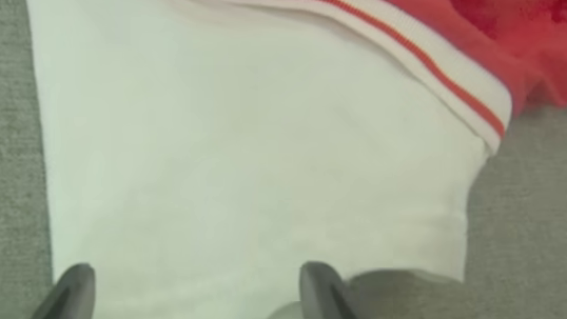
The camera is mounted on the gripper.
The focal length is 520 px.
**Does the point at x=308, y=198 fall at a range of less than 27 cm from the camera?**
yes

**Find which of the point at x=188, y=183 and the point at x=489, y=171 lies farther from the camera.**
the point at x=489, y=171

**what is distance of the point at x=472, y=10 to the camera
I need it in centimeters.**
19.8 cm

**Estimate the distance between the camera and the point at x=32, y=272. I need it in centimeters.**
10.4 cm

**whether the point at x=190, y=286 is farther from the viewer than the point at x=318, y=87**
no

